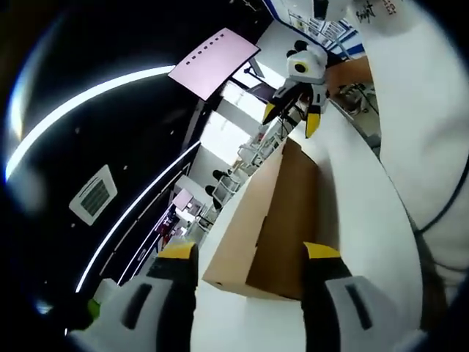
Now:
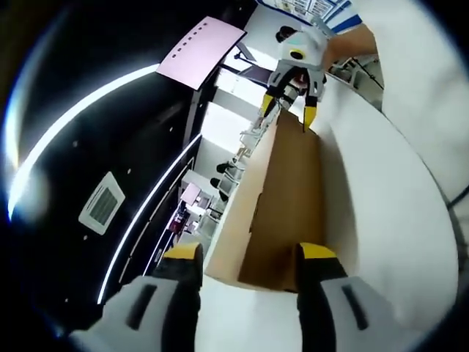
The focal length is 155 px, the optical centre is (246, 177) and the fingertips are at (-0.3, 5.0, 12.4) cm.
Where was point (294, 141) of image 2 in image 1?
[296, 169]
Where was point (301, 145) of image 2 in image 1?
[301, 173]
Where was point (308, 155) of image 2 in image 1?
[307, 183]
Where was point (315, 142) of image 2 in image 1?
[313, 169]
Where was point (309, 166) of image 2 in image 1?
[306, 192]
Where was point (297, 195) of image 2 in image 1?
[295, 218]
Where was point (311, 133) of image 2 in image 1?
[311, 163]
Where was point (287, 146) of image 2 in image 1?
[290, 174]
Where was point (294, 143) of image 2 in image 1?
[296, 171]
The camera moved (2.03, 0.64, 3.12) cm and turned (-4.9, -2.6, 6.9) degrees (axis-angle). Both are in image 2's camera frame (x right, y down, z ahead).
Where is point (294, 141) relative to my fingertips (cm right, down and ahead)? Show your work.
Same point in image 1: (296, 169)
Lens distortion: small
Without the rotation = (296, 169) rotated by (4.9, 2.6, -6.9) degrees = (302, 149)
Disparity in x = 302 - 294 = 8 px, too small to triangulate
Depth by eye: about 22.7 cm
Right of the camera: about 7.5 cm
Down from the camera: about -5.6 cm
From the fingertips = (right, down, depth) - fingertips = (7.5, -5.6, 22.7) - (-0.3, 5.0, 12.4) = (7.8, -10.6, 10.3) cm
If I closed now, would that point be between the fingertips? no
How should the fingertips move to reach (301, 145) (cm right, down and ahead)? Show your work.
Same point in image 1: (301, 173)
Lens distortion: small
Without the rotation = (301, 173) rotated by (4.9, 2.6, -6.9) degrees = (308, 152)
Disparity in x = 308 - 301 = 7 px, too small to triangulate
Depth by eye: about 23.2 cm
Right of the camera: about 8.8 cm
Down from the camera: about -5.1 cm
From the fingertips = (right, down, depth) - fingertips = (8.8, -5.1, 23.2) - (-0.3, 5.0, 12.4) = (9.1, -10.1, 10.8) cm
If I closed now, would that point be between the fingertips? no
